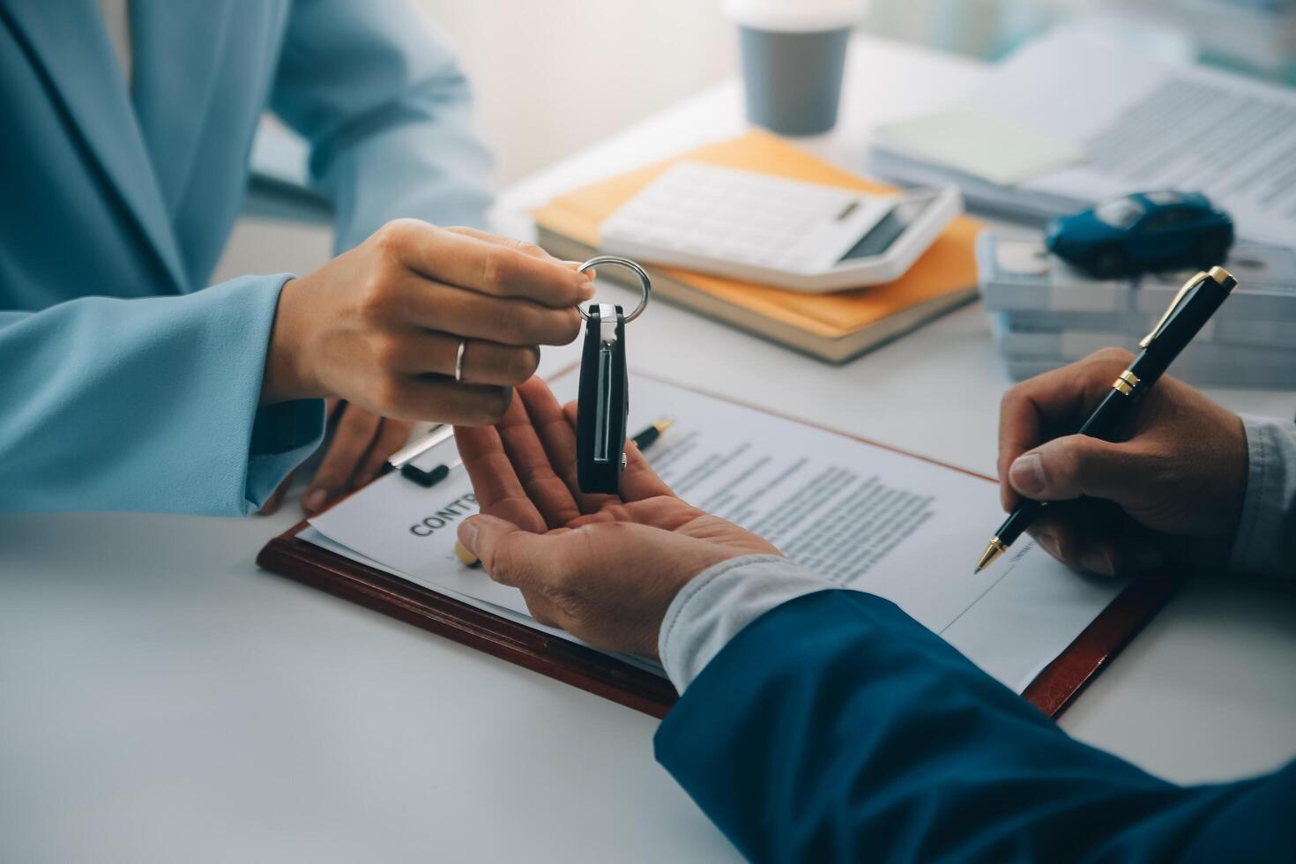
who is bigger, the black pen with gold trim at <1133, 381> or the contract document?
the contract document

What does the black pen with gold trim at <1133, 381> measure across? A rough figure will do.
around 10 millimeters

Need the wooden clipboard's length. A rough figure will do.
around 301 millimeters

